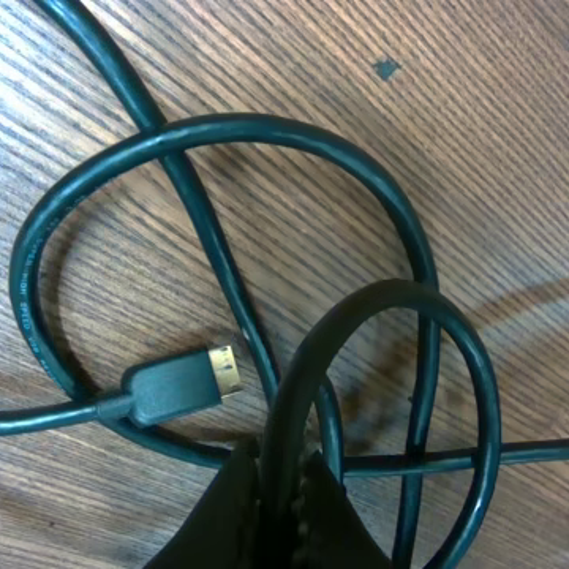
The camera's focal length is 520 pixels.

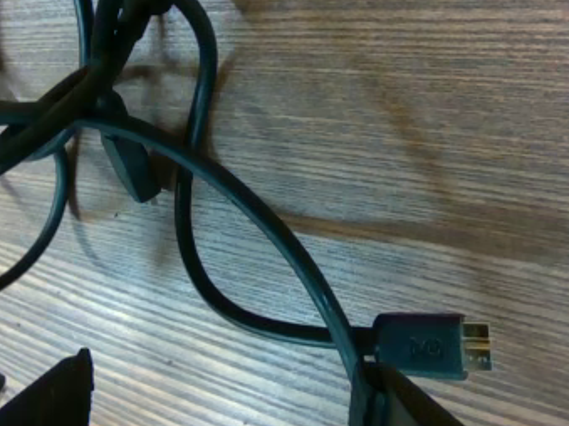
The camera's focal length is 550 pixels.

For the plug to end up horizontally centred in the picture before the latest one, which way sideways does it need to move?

right

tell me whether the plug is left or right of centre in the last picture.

right

